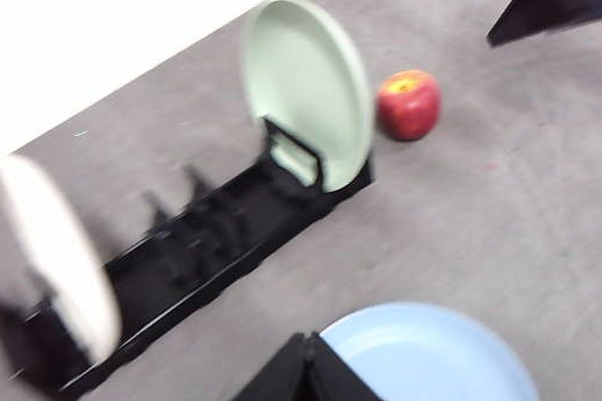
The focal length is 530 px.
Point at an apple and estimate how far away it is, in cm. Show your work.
Position in the image: (410, 94)
Endpoints: (408, 70), (408, 140)
Size in the image = 140 − 70 = 70 px
Physical size ≈ 7.8 cm
Distance from the camera = focal length × physical size / size in the image = 530 × 7.8 / 70 = 59.1 cm
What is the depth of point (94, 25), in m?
0.757
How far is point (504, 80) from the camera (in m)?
0.669
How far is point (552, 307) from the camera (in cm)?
47.5
